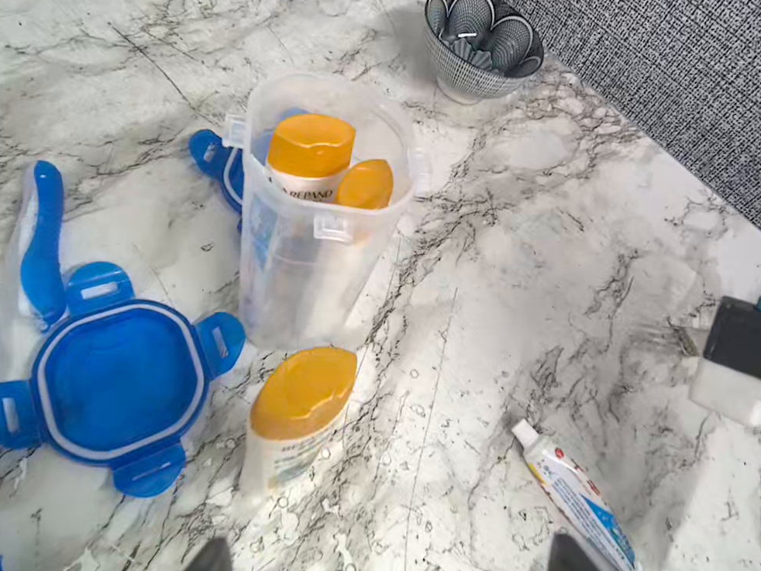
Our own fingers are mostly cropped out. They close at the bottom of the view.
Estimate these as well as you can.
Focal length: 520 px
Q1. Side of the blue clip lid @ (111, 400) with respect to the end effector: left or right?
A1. Left

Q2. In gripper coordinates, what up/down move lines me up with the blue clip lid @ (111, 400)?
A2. 91 millimeters down

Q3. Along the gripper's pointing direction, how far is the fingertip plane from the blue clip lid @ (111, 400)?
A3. About 147 millimeters

